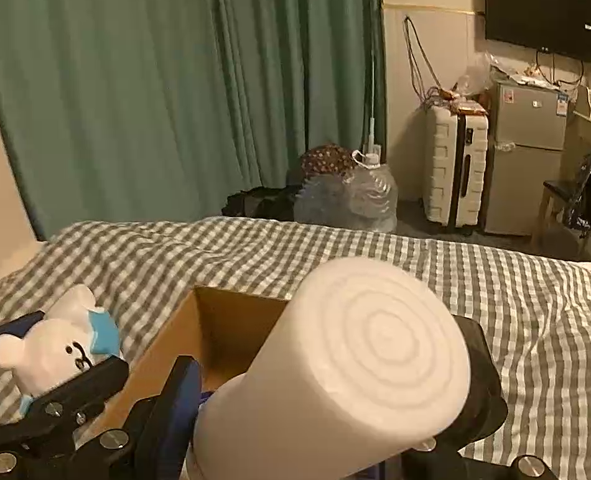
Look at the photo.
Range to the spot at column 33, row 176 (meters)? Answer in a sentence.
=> From the lens, the spot at column 33, row 176 is about 0.828 meters away.
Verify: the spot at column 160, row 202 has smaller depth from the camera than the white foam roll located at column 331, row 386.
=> Nope
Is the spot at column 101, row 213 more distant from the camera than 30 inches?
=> Yep
